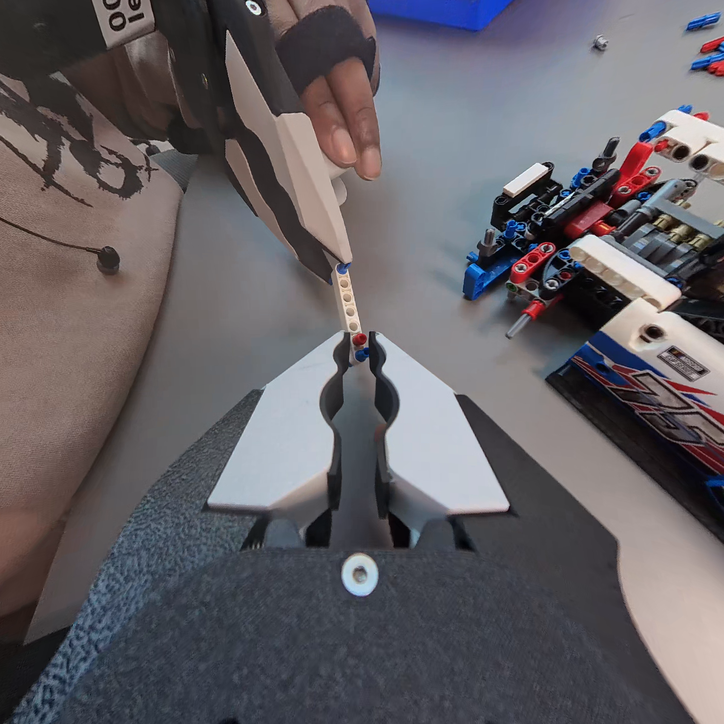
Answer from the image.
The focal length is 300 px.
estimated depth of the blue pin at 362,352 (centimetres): 14.7
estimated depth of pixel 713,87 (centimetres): 19.0
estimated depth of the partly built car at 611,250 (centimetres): 11.7
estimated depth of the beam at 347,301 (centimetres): 16.1
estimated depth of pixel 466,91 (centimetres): 24.2
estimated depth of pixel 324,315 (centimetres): 19.6
